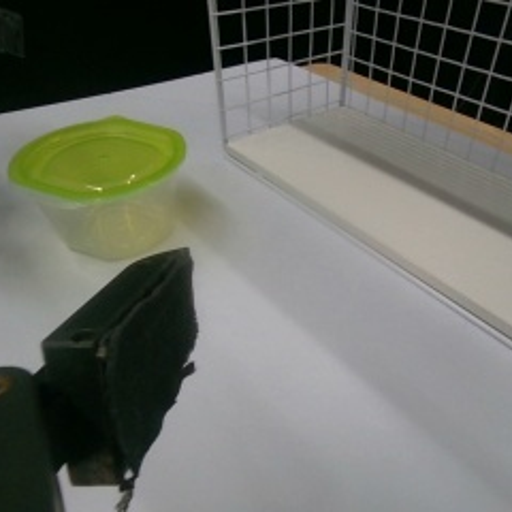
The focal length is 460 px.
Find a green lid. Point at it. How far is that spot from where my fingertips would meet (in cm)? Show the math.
Where the fingertips would meet: at (359, 291), depth ≈ 11.2 cm
Green lid: at (99, 158), depth ≈ 30.1 cm
Forward = object depth − fingertip depth = 30.1 − 11.2 = 18.9 cm
Right of the fingertips ≈ -15.5 cm
Down from the fingertips ≈ -7.3 cm
Straight-line distance = √(forward² + right² + down²) = √(18.9² + (-15.5)² + (-7.3)²) = 25.5 cm
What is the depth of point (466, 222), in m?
0.344
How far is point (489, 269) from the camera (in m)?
0.304
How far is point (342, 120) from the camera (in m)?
0.477
